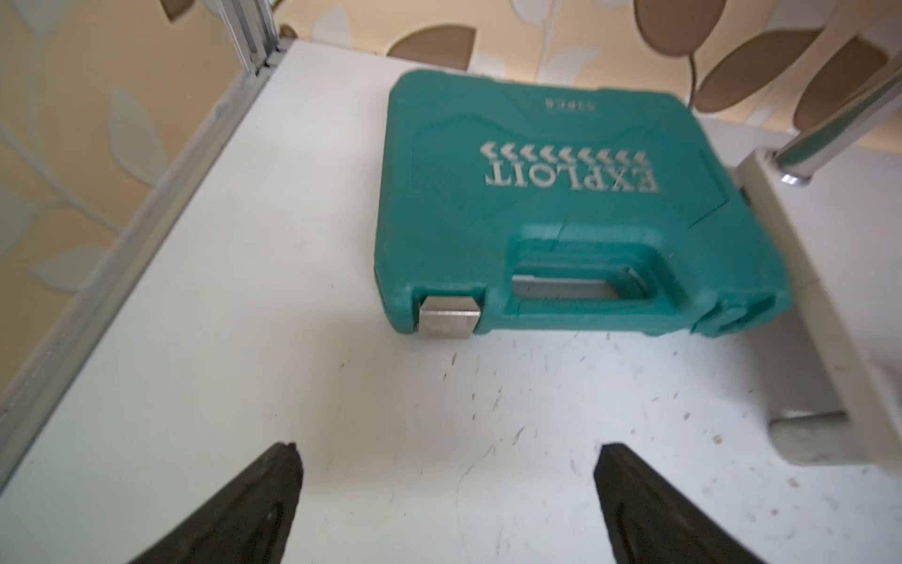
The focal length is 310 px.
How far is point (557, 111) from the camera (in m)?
0.233
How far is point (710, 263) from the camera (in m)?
0.180
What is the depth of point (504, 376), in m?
0.196
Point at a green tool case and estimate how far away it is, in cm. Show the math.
Location: (560, 220)
Edges: (379, 201), (747, 205)
Apparent size = √((747 - 379)² + (205 - 201)²) = 368 px
Physical size ≈ 23.6 cm
Depth = focal length × physical size / apparent size = 310 × 23.6 / 368 = 19.9 cm
